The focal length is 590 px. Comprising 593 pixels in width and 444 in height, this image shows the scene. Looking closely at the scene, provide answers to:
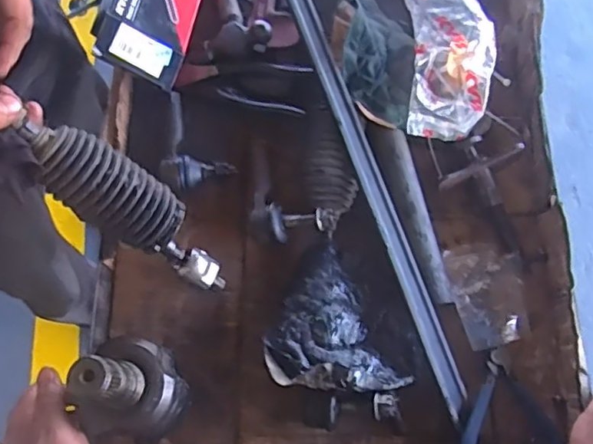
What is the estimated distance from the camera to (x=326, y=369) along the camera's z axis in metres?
0.512

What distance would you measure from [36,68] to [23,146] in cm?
17.9

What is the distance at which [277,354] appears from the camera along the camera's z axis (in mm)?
534

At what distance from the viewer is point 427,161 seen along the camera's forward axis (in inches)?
24.97

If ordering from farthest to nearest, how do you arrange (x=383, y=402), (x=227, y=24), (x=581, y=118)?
(x=581, y=118) → (x=227, y=24) → (x=383, y=402)

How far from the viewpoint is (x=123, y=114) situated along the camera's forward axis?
0.624m

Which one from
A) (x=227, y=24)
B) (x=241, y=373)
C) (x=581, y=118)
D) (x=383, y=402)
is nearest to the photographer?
(x=383, y=402)

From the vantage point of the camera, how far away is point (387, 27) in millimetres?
639

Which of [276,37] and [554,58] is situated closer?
[276,37]

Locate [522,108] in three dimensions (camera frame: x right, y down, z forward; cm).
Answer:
(25.6, -12.9, 65.5)

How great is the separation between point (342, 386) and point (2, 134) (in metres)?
0.345

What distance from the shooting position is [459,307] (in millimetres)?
575

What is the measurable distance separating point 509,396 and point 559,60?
132.3 cm

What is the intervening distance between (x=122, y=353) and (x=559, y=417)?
1.326ft

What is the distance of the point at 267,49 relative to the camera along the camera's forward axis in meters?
0.666

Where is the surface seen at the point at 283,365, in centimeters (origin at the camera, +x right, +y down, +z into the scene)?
(-1.2, 13.0, 53.0)

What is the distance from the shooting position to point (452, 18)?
0.614 meters

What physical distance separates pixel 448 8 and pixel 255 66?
0.220 m

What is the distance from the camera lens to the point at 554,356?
563mm

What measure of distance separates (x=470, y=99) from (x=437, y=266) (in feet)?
0.583

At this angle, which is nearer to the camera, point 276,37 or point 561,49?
point 276,37

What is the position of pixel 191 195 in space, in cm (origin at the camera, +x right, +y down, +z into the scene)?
(-11.3, -2.8, 63.9)

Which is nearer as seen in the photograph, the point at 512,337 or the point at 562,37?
the point at 512,337
